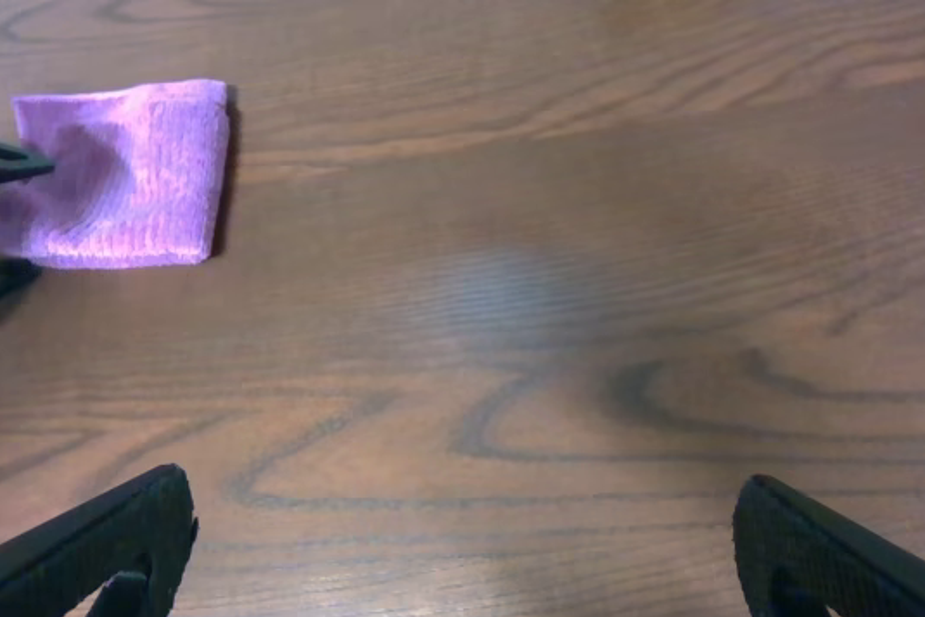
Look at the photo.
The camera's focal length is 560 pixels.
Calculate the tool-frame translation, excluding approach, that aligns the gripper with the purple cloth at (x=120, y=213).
left by 9.6 inches, down by 1.3 inches
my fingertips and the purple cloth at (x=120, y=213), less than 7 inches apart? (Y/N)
N
